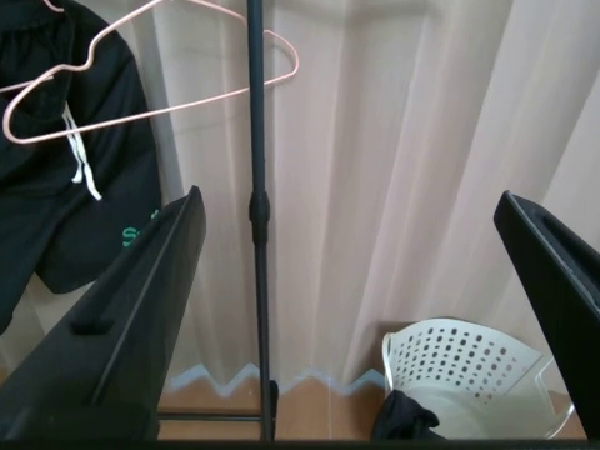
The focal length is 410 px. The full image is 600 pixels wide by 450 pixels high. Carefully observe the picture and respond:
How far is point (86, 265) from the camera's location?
0.79m

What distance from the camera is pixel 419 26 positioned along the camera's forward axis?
64.5 cm

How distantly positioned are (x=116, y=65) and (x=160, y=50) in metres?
0.08

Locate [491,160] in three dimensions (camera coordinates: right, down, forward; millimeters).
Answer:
(385, -129, 789)

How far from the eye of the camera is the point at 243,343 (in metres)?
1.26

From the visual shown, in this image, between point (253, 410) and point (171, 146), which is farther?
point (253, 410)

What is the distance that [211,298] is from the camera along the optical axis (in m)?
1.06

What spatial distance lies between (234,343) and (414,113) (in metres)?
0.85

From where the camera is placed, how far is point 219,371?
1260 mm

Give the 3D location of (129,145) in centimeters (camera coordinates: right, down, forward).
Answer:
(-30.4, -14.1, 73.1)

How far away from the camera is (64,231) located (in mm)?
735

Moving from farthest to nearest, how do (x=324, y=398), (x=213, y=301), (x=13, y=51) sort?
(x=324, y=398)
(x=213, y=301)
(x=13, y=51)

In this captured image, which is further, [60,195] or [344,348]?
[344,348]

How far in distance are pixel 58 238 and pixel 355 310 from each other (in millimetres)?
710

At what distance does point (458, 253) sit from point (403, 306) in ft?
0.82

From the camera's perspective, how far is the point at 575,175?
2.616 ft

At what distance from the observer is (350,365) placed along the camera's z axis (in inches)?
49.22

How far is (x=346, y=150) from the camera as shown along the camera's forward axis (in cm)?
81.7

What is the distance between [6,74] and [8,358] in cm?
106.7

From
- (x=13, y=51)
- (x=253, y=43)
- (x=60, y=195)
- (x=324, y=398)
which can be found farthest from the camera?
(x=324, y=398)

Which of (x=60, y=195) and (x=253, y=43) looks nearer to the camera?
(x=253, y=43)

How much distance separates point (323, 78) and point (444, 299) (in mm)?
697

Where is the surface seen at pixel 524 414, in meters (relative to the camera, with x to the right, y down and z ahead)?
(0.613, 0.518, 1.061)
